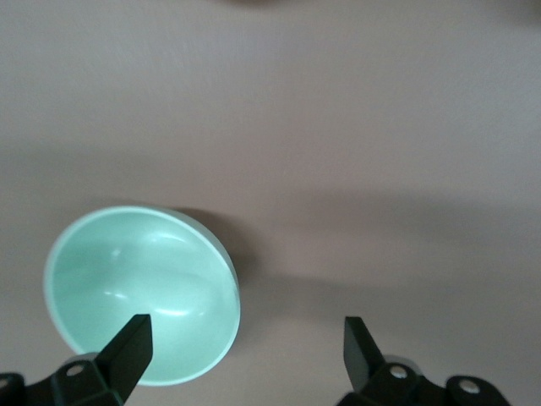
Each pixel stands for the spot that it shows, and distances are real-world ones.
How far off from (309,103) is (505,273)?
20.1 cm

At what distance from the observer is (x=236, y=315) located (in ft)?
0.725

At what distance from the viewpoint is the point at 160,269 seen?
26.9 cm

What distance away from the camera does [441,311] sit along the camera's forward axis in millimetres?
265

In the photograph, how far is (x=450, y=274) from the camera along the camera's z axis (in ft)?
0.843

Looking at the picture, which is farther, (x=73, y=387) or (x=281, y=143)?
(x=281, y=143)

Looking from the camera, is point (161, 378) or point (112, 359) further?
point (161, 378)

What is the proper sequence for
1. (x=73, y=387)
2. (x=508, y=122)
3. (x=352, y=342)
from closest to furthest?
(x=73, y=387) < (x=352, y=342) < (x=508, y=122)

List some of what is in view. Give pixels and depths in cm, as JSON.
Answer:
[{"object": "green bowl", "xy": [142, 294], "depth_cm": 27.3}]

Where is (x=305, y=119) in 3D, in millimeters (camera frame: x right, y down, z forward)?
(24, -61, 237)

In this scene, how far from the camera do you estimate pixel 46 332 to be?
11.77 inches

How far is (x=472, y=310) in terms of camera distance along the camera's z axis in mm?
263

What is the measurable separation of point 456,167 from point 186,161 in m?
0.201

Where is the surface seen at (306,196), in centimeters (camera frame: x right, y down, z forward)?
(2.6, -0.6, 25.1)

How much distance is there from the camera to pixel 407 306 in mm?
266

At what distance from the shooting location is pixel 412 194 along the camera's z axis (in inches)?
9.63

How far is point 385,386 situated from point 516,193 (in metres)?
0.213

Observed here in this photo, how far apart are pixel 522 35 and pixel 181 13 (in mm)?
231
